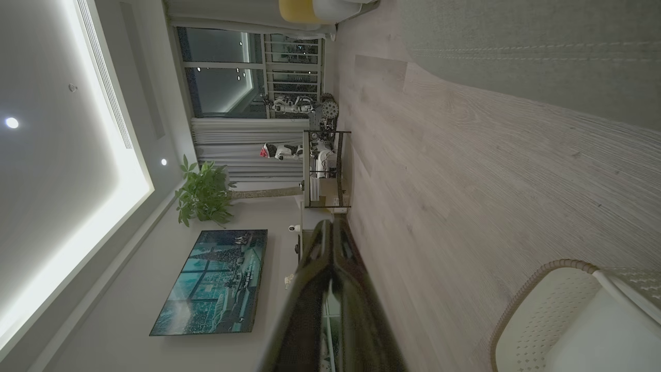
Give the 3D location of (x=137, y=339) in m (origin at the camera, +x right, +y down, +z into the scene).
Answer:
(-1.512, 1.201, 1.981)

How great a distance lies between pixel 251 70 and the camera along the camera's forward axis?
12.237 ft

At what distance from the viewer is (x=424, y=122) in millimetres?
1044

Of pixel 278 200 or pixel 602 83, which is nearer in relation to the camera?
pixel 602 83

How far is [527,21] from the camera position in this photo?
238 mm

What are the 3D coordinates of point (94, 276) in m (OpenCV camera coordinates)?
(-2.326, 0.882, 2.479)

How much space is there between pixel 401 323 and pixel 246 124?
3342 millimetres

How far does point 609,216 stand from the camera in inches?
16.00

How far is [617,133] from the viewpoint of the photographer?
0.389m

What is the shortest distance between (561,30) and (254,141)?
12.765 ft

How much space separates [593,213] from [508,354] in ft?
0.949

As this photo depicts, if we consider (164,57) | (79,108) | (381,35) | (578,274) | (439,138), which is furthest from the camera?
(164,57)

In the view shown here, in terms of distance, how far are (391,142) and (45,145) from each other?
3042 millimetres

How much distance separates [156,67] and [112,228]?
2177 mm

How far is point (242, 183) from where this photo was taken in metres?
3.780

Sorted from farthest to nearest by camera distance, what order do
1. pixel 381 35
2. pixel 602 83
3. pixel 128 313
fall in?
pixel 128 313, pixel 381 35, pixel 602 83

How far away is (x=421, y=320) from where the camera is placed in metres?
1.115

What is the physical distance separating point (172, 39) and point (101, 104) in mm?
1233

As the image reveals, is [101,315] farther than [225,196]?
No

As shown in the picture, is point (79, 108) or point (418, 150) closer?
point (418, 150)

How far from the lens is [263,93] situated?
152.12 inches

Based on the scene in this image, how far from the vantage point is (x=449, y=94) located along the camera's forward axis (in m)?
0.853

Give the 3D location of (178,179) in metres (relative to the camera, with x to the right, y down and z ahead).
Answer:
(-2.428, -0.112, 4.107)
